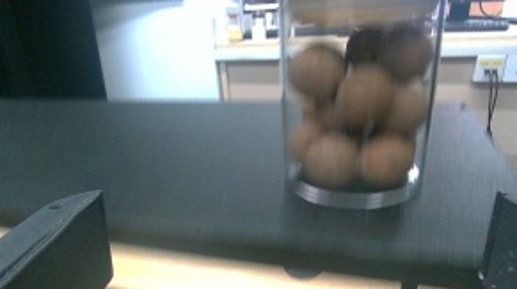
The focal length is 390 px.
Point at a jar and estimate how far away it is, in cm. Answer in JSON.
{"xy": [361, 11], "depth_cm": 13.9}
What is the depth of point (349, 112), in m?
0.154
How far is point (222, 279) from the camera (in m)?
0.458
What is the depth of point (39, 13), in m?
1.370
